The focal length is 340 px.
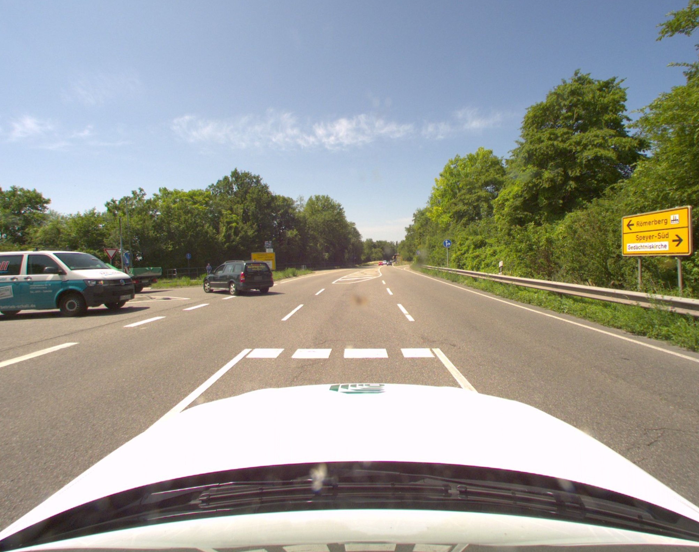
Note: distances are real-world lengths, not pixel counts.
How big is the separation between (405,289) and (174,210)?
115ft

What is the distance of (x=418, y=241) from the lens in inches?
2208

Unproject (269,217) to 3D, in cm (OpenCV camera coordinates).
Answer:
(-1297, -948, 5469)

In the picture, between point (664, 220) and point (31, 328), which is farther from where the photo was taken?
point (31, 328)

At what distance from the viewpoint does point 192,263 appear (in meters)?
38.3

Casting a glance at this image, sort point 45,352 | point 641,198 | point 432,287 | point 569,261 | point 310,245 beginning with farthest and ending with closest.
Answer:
point 310,245, point 432,287, point 569,261, point 641,198, point 45,352

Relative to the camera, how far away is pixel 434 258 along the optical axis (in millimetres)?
35837

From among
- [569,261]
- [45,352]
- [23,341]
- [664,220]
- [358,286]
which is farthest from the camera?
[358,286]

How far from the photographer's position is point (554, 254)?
14.4 metres

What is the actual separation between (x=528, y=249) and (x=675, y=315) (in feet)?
31.7

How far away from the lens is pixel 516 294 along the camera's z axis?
11.7 meters

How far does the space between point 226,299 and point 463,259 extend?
18519 millimetres

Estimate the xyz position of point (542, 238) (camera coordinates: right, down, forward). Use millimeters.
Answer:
(8474, -1631, 14707)

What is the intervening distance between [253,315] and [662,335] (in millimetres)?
8709

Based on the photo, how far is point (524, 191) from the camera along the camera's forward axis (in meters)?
18.1

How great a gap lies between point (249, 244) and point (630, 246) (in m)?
42.3

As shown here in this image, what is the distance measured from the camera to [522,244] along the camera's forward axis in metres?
15.6

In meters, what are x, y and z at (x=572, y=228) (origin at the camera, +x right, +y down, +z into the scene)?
(8.28, -1.74, 12.45)

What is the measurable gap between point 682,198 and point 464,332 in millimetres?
6689

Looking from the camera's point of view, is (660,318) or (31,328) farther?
(31,328)

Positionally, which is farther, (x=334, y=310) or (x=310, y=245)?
(x=310, y=245)

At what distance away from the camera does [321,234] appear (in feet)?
232

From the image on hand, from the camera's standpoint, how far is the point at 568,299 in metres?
9.17
